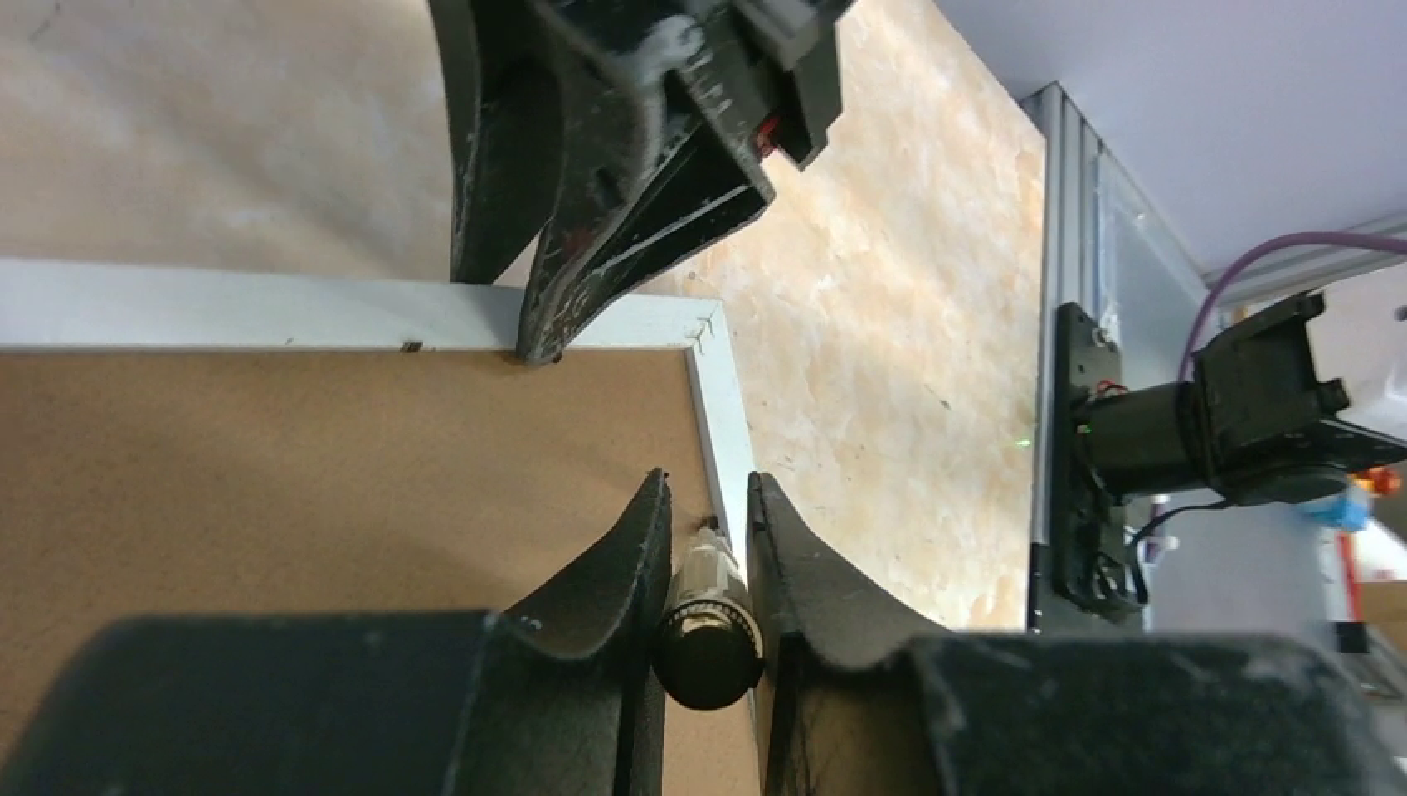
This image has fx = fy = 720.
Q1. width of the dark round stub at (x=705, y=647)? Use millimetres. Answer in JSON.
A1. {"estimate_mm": 14}

